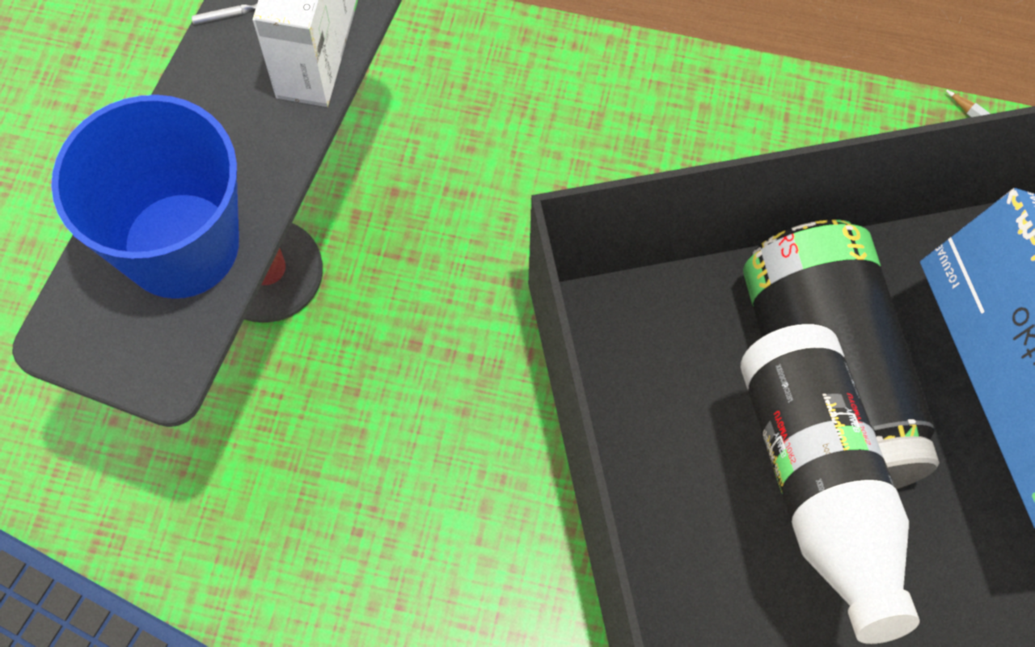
> How far off is the cup seen at (152,192) from whoever took this picture?
[1] 27.2 inches [2] 48.7 inches
1
> Say which is nearer to the lens: point (724,260) or the bottle seen at (833,475).
[1] point (724,260) [2] the bottle seen at (833,475)
2
> Which is at a greater distance from the camera, point (985,264) or point (729,114)?
[1] point (985,264) [2] point (729,114)
2
> Depth reading at point (956,357)?
[1] 22.5 inches [2] 32.9 inches [3] 15.3 inches [4] 48.1 inches
2
> Distance of point (664,132) from the lens?
[1] 21.9 inches [2] 13.7 inches [3] 35.2 inches
3
> Where along the depth axis is point (781,623), counting from the camera?
[1] 30.5 inches [2] 191.4 inches [3] 56.2 inches [4] 103.8 inches
1
